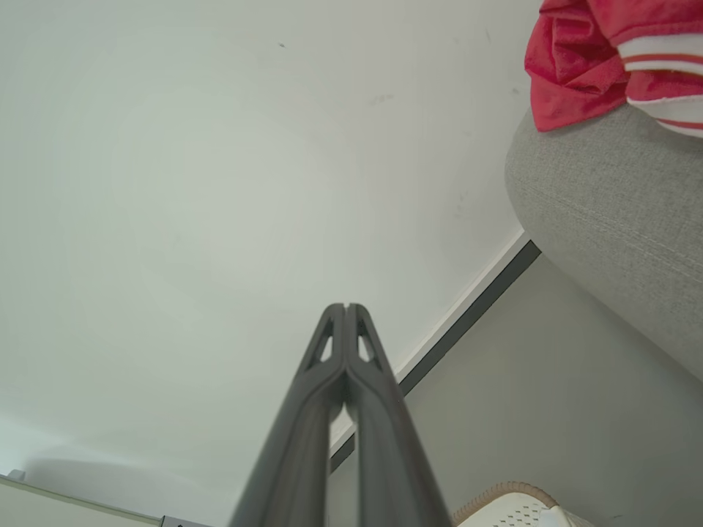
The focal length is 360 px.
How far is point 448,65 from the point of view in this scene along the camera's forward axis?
21.82 inches

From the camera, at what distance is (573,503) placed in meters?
0.442

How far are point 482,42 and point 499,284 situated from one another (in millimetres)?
424

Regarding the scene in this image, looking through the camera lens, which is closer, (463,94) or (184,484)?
(463,94)

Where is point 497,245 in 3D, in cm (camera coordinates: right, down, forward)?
(28.1, -3.4, 69.6)

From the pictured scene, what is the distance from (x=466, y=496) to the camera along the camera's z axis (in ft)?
1.914

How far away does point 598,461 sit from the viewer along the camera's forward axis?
44.3 centimetres

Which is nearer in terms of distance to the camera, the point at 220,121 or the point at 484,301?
the point at 220,121

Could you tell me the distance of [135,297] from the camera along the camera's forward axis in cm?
68.6

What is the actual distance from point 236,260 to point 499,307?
53.9cm

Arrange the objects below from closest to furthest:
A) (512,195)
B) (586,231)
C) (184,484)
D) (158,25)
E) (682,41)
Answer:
(682,41) < (586,231) < (512,195) < (158,25) < (184,484)

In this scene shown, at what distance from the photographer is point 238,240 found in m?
0.651

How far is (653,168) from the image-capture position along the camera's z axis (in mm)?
212

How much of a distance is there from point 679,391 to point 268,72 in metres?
0.686

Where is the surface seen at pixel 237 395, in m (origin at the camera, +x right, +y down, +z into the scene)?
(-0.269, 0.311, 0.817)

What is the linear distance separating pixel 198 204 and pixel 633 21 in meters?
0.594

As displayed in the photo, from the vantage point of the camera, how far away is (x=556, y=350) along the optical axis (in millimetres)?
583

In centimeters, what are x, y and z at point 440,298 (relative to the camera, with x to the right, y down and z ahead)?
(18.4, 7.3, 74.1)

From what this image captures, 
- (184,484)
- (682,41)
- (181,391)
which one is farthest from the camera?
(184,484)

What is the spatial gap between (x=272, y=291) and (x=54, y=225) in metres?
0.387

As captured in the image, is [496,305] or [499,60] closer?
[499,60]

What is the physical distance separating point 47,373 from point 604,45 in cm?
105.6

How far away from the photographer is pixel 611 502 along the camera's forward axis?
1.336 feet
